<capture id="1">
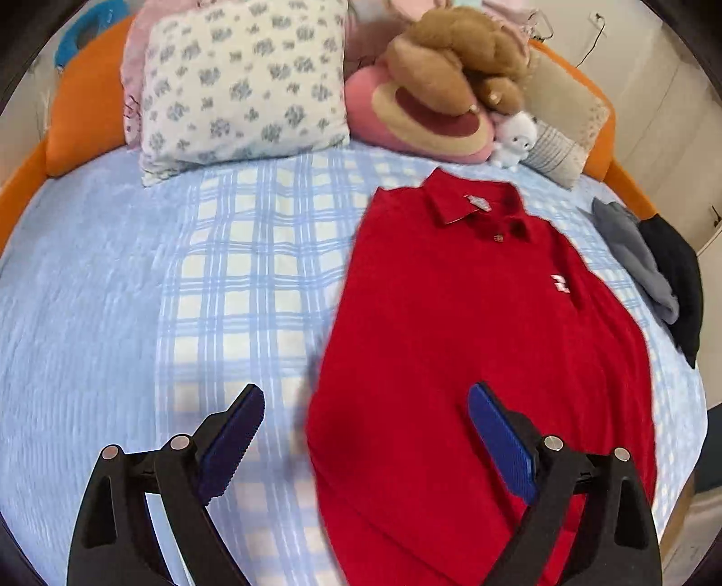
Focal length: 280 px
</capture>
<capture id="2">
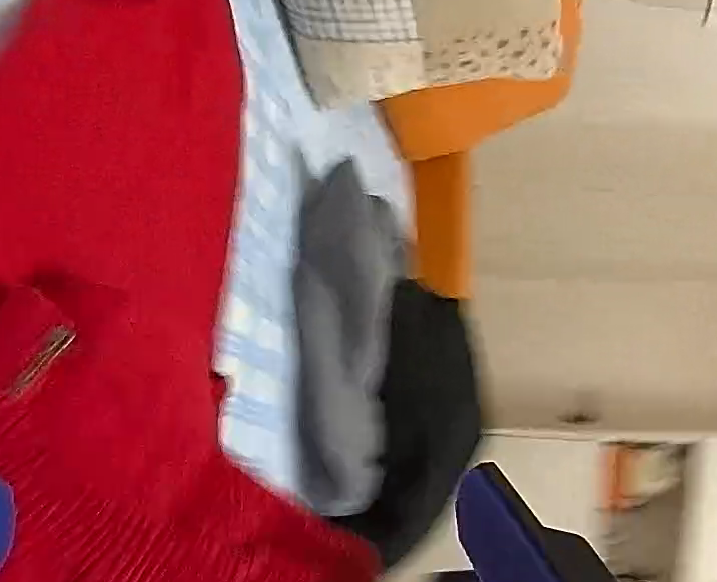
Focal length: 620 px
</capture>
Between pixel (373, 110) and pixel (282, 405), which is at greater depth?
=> pixel (373, 110)
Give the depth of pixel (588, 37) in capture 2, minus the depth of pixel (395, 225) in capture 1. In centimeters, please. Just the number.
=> 91.0
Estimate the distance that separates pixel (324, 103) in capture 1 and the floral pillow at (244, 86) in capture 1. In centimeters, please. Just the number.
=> 14.2
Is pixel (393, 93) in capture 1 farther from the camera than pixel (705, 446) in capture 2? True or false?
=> False
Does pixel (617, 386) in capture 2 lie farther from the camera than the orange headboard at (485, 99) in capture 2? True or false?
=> True
